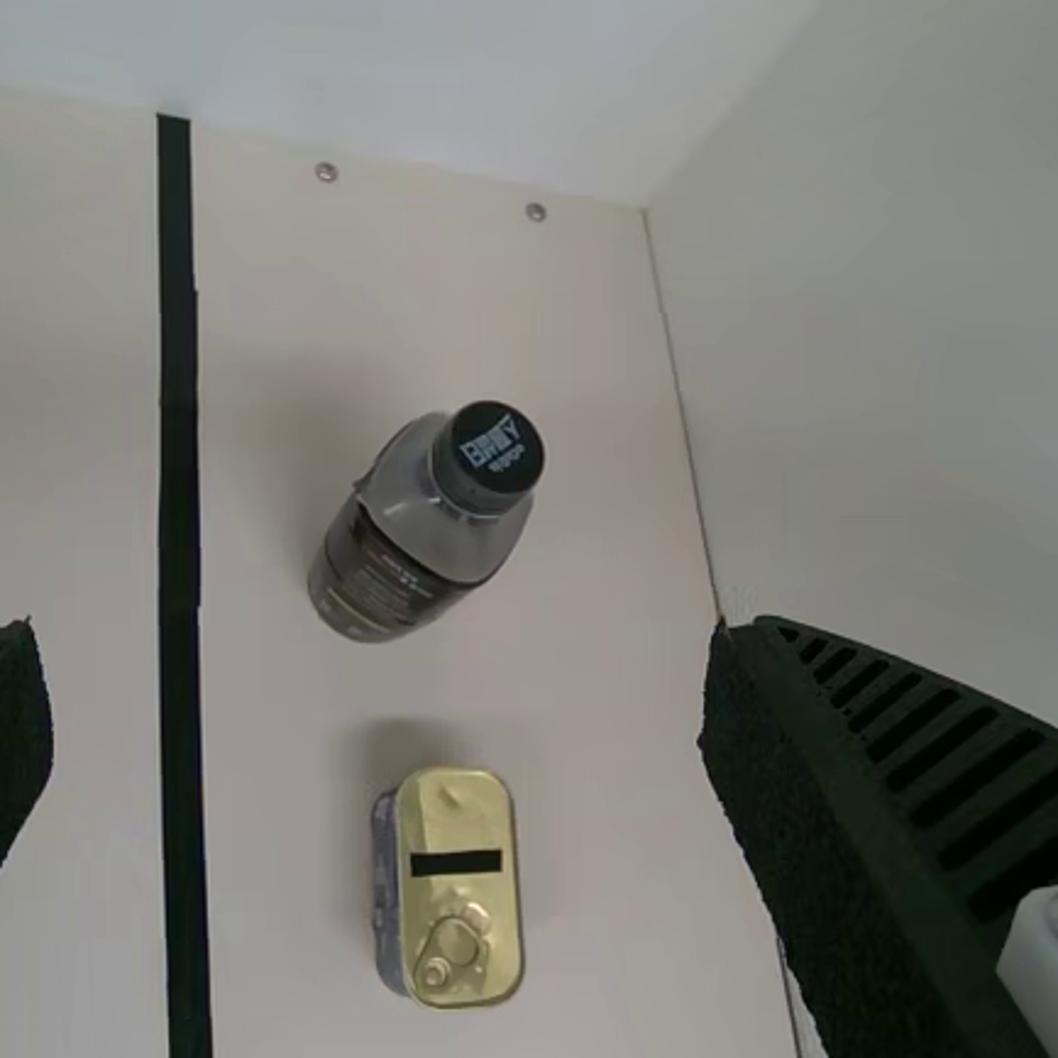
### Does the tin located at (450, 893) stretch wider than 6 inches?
no

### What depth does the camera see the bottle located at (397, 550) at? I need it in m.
0.382 meters

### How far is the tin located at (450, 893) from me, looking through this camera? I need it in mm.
416 millimeters

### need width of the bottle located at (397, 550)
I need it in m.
0.065 meters

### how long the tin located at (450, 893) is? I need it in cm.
9.9 centimeters

